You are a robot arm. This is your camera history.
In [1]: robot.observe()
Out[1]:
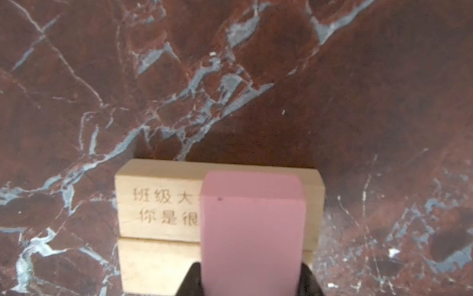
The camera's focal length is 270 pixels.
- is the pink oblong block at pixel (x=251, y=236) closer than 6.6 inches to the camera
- Yep.
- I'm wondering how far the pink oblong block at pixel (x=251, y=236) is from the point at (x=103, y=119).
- About 2.9 inches, straight-line.
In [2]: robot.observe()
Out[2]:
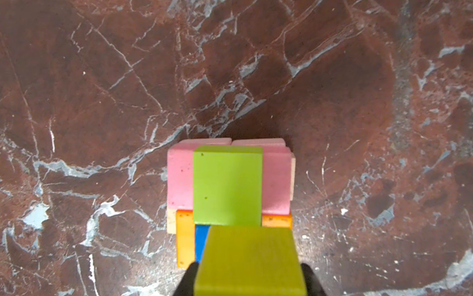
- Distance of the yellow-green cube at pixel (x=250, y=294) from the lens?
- Approximately 3.0 inches.
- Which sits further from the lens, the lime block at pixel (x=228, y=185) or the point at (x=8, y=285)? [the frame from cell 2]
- The point at (x=8, y=285).
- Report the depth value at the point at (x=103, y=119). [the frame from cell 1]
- I'd say 4.3 inches.
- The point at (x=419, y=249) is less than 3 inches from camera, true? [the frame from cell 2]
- Nope.
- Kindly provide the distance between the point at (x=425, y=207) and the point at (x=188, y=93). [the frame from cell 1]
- approx 4.1 inches
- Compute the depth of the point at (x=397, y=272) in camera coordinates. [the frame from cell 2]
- Roughly 7.2 inches from the viewpoint.
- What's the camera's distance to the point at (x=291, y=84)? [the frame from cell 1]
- Maybe 3.8 inches.
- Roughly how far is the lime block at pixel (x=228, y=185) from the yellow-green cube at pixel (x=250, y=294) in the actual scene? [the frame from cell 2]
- Just about 1.8 inches.
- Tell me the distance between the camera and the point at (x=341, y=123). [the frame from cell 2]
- Its depth is about 6.6 inches.
